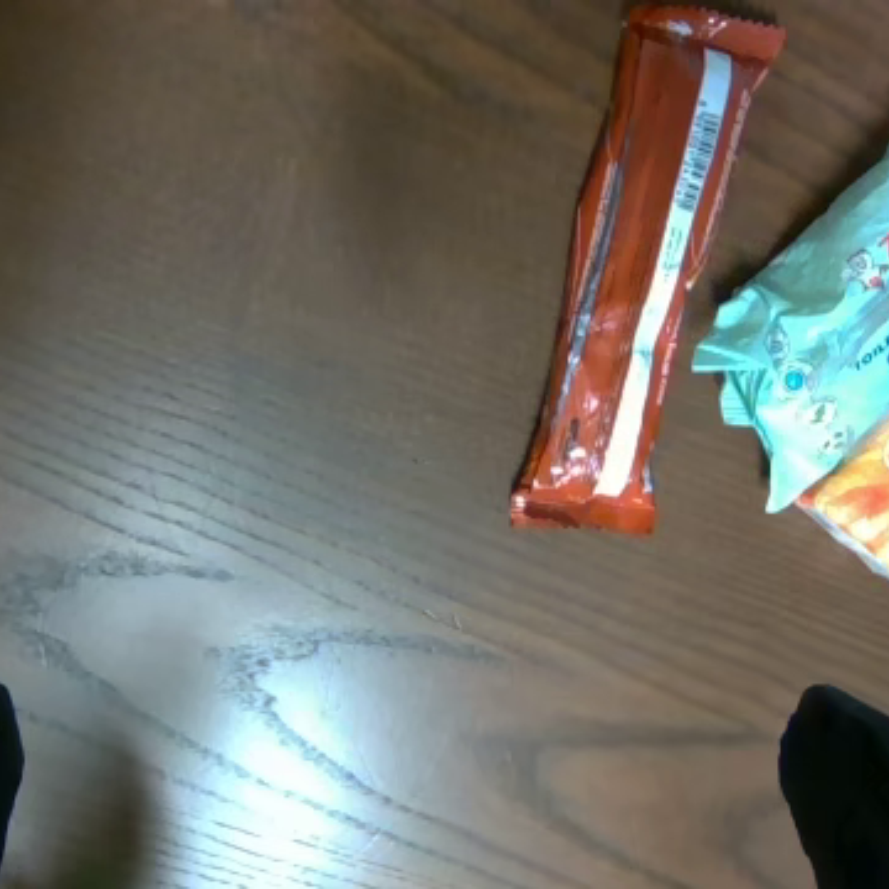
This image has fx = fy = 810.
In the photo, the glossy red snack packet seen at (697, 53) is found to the right of the gripper.
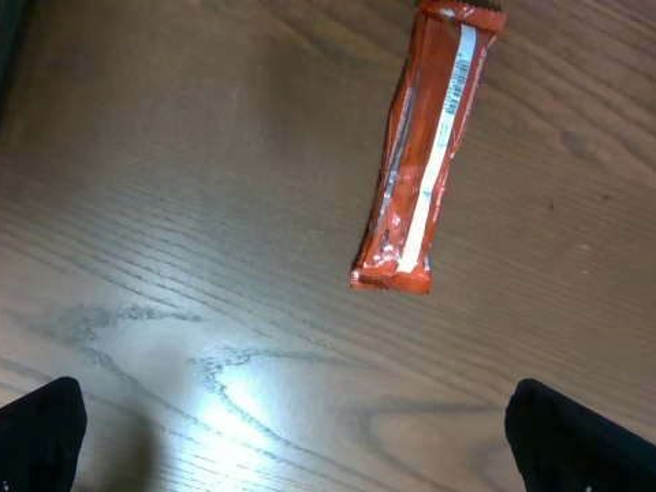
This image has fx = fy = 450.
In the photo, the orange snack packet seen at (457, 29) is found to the right of the gripper.
